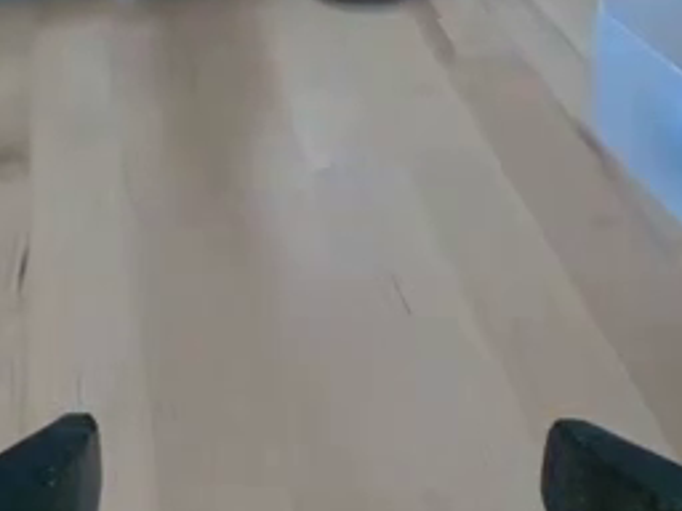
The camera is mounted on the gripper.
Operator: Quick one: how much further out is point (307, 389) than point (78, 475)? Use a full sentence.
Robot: Behind point (78, 475), at a greater camera distance, sits point (307, 389), by 0.250 m.
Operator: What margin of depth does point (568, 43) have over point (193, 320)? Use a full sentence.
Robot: How much farther point (568, 43) is than point (193, 320) from the camera: 0.168 m.
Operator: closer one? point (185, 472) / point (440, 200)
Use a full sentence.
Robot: Of the two, point (185, 472) and point (440, 200), the one nearest the camera is point (185, 472).
